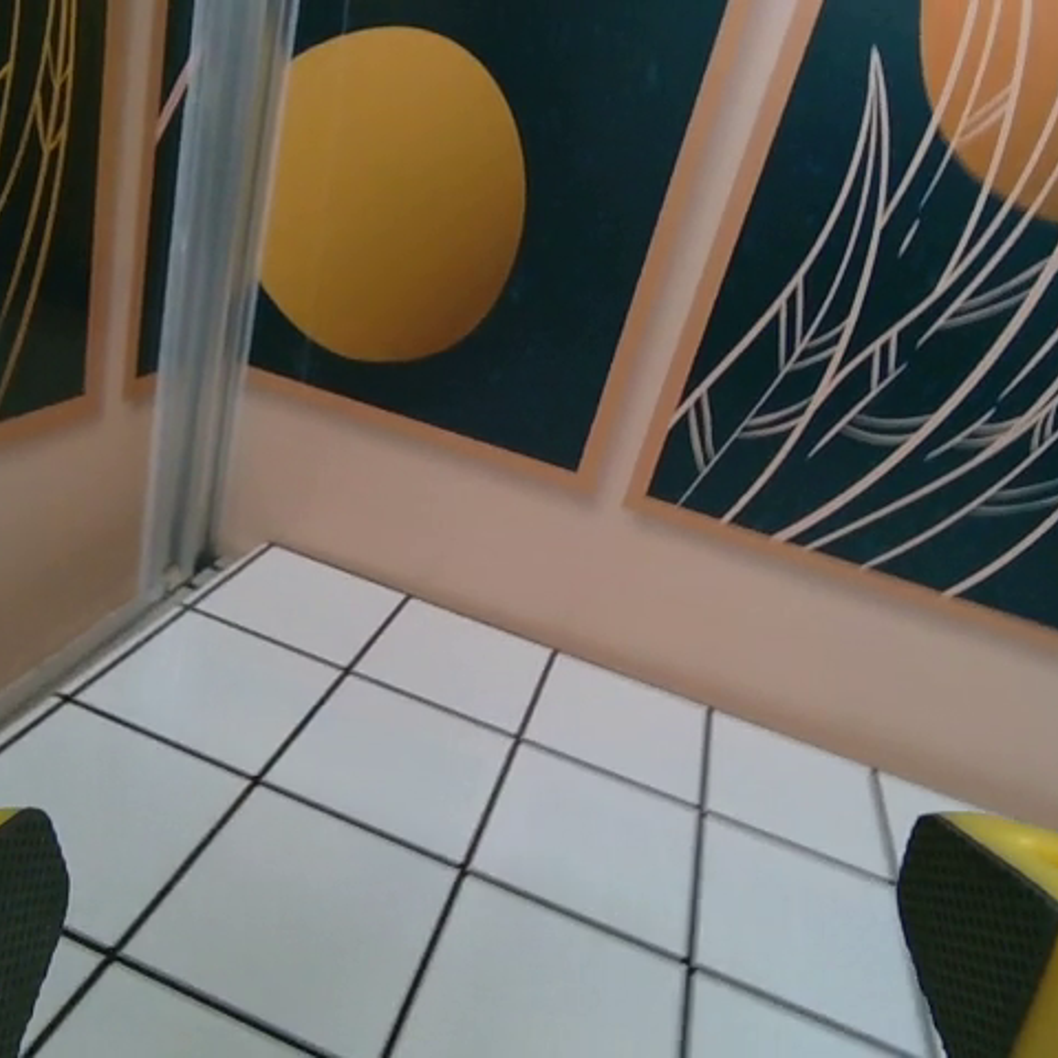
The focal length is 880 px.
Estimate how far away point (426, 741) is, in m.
0.44
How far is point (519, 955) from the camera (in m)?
0.34
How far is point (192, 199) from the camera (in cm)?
47.0
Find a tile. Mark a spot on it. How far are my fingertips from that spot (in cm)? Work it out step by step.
Where the fingertips would meet: at (483, 851), depth: about 9.4 cm
Tile: at (300, 920), depth: about 32.9 cm
Forward = object depth - fingertip depth = 32.9 - 9.4 = 23.5 cm
Right of the fingertips: about -6.6 cm
Down from the fingertips: about 11.2 cm
Straight-line distance = sqrt(forward^2 + right^2 + down^2) = sqrt(23.5^2 + (-6.6)^2 + 11.2^2) = 26.9 cm
